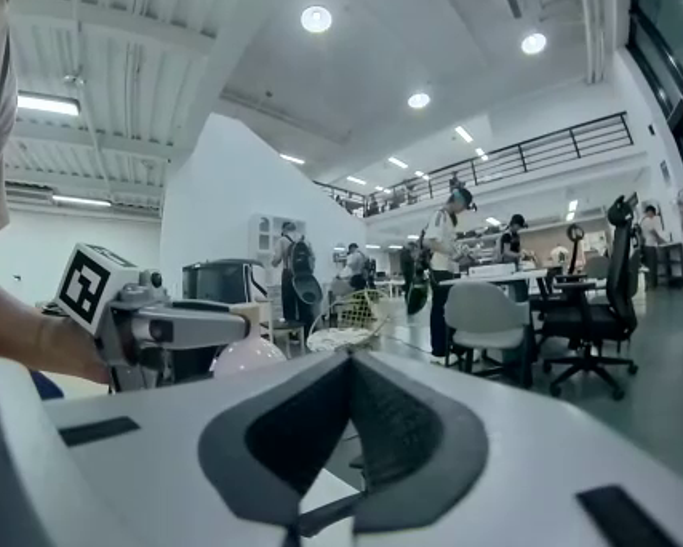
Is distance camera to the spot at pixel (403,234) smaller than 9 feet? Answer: no
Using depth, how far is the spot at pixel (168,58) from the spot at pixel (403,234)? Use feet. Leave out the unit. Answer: 18.8
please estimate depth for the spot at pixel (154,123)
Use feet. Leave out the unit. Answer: 6.7
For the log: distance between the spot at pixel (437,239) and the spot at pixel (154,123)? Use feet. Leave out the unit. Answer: 10.6
